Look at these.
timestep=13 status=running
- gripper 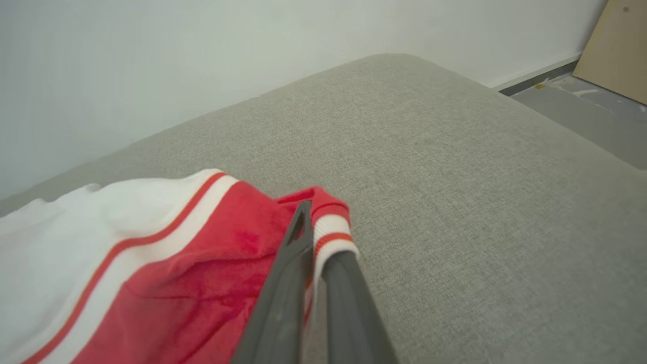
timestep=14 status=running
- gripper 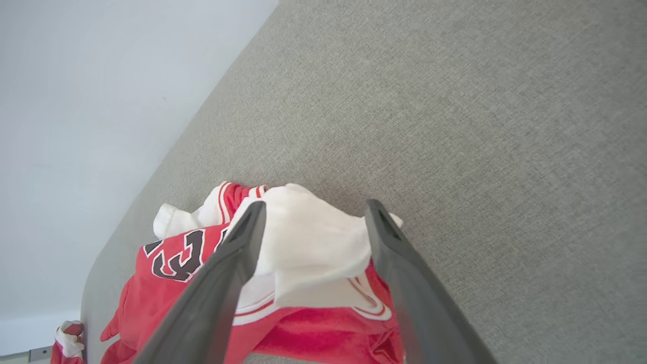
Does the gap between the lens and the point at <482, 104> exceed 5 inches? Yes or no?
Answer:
yes
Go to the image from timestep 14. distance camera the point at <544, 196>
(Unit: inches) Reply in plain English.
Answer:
Roughly 5.1 inches from the viewpoint.
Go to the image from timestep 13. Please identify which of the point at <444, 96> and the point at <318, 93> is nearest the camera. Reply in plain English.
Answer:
The point at <444, 96> is nearer.
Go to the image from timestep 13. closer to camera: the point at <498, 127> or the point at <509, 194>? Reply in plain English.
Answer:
The point at <509, 194> is nearer the lens.
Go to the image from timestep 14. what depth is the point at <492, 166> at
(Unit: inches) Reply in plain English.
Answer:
Looks like 5.7 inches.
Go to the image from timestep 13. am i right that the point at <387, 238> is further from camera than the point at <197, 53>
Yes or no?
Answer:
no
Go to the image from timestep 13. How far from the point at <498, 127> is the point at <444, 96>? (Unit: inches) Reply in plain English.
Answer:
Roughly 2.8 inches.
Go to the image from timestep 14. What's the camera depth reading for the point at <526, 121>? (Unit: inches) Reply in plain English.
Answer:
It's roughly 5.5 inches from the lens.
